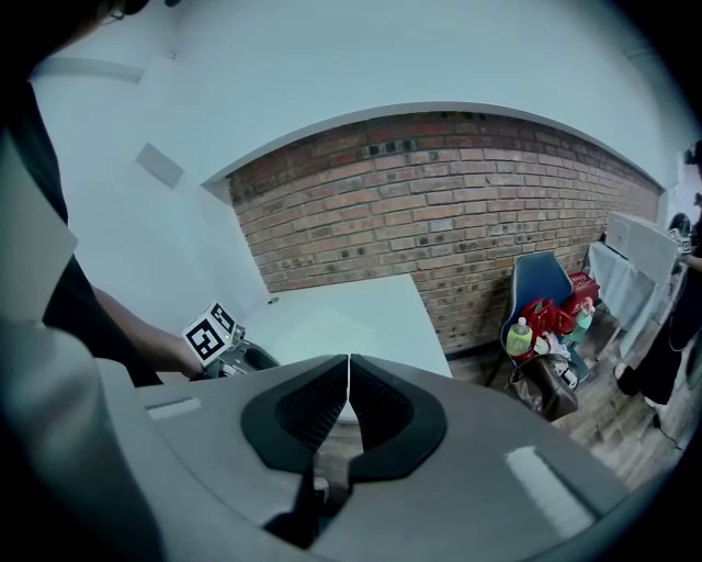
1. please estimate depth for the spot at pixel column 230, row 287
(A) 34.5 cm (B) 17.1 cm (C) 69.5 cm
(C)
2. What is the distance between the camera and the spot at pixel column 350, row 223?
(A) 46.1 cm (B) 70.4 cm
(B)
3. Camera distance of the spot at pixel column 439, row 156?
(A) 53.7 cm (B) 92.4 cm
(A)
